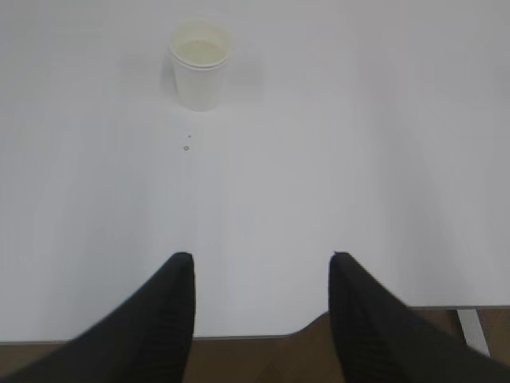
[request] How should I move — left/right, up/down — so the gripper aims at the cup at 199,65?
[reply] That's 6.5 cm left and 3.4 cm up.
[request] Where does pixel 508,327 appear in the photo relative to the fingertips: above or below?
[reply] In the photo, pixel 508,327 is below the fingertips.
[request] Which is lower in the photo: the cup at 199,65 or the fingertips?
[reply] The fingertips are lower in the photo.
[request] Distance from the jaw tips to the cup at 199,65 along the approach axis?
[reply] 34.1 cm from the fingertips.
